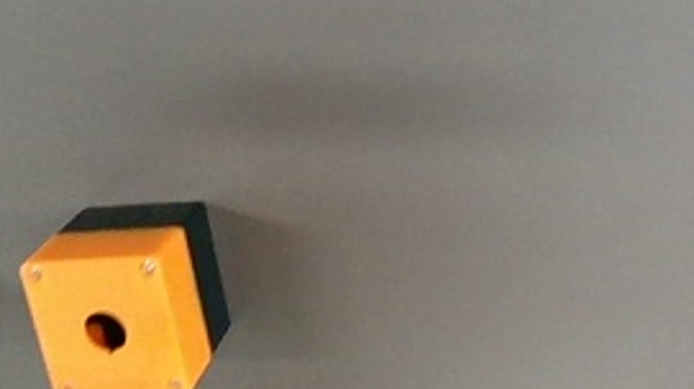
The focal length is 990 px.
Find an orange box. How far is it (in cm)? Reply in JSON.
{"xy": [126, 298], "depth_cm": 47.0}
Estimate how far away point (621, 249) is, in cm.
49.9
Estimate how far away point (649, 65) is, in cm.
46.8
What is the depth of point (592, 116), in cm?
47.9
